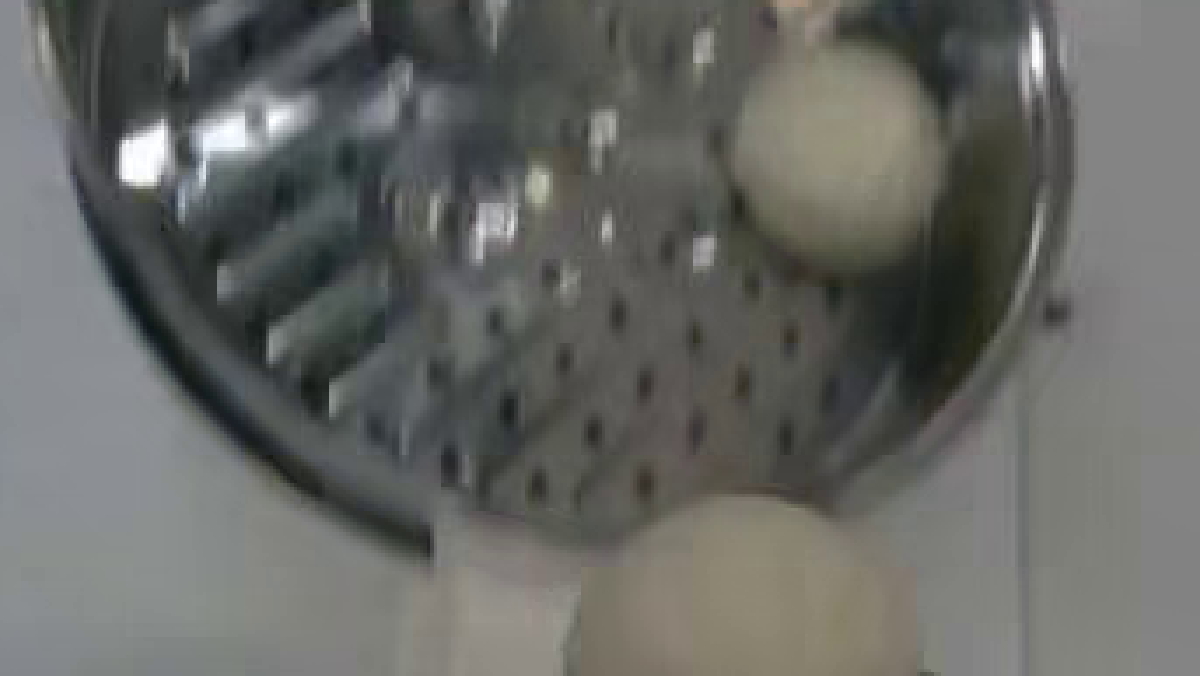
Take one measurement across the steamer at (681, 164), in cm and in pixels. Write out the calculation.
True size ≈ 27.5 cm
Opposite edges: (75, 164), (1068, 164)
Size in the image = 1068 − 75 = 993 px
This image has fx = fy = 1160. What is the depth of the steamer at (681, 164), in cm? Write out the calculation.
Depth = focal length × true size ÷ size in the image = 1160 × 27.5 ÷ 993 = 32.1 cm
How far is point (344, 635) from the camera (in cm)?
47.0
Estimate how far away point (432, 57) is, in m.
0.366
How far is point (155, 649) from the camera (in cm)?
44.4
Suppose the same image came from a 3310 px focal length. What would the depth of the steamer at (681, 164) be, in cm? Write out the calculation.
Depth = focal length × true size ÷ size in the image = 3310 × 27.5 ÷ 993 = 91.7 cm
